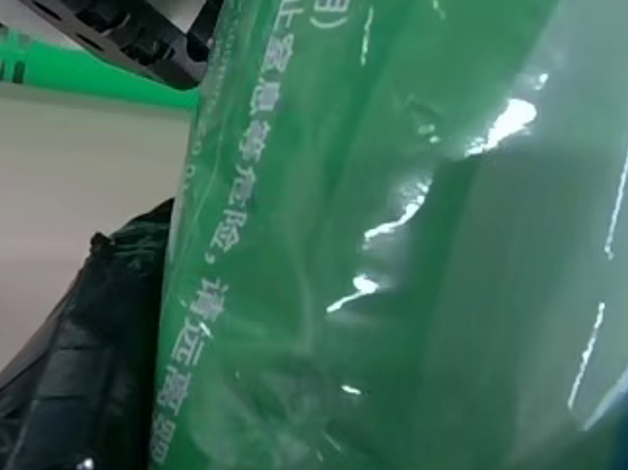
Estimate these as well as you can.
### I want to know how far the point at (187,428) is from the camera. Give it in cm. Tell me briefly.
About 6.1 centimeters.

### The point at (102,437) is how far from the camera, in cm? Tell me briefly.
It's roughly 6.0 centimeters from the lens.

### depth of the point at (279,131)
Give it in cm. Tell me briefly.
The depth is 5.9 centimeters.

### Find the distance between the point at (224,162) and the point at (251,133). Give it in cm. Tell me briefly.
0.3 centimeters or so.

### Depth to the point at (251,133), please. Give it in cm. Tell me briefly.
That's 6.0 centimeters.

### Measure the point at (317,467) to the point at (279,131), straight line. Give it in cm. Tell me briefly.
Close to 2.5 centimeters.

